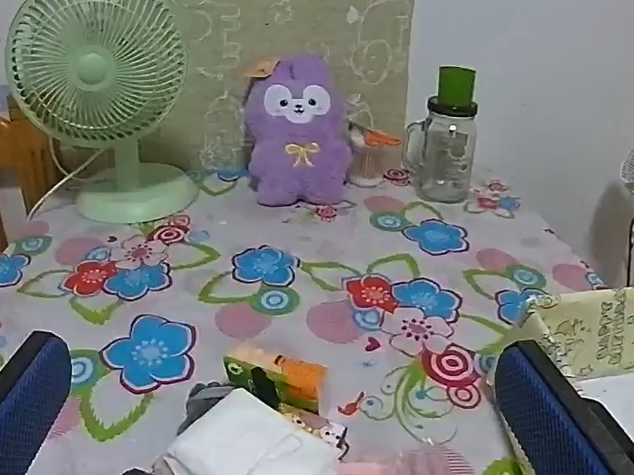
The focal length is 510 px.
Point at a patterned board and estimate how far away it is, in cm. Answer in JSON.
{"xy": [301, 42], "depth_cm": 76.0}
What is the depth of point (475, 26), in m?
0.76
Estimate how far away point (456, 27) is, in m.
0.76
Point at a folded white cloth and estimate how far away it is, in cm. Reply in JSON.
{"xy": [255, 466], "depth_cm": 25.9}
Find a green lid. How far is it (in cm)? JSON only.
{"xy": [457, 87], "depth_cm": 66.1}
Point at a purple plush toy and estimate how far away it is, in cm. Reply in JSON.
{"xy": [298, 129], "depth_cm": 68.8}
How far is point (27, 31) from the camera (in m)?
0.51
